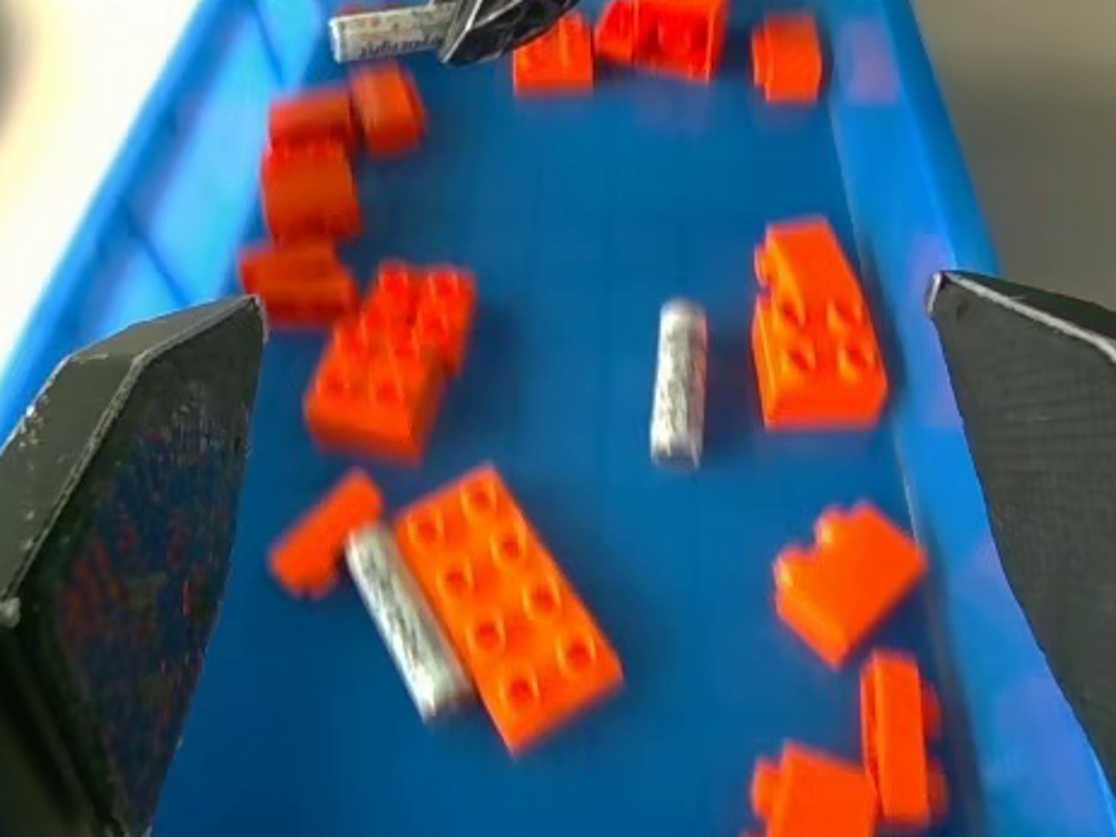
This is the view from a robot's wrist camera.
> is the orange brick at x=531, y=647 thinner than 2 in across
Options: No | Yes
Yes
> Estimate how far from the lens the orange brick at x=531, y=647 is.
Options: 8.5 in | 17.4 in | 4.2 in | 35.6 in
8.5 in
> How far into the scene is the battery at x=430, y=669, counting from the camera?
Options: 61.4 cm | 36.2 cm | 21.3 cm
21.3 cm
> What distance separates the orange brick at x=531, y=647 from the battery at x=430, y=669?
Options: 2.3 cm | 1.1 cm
2.3 cm
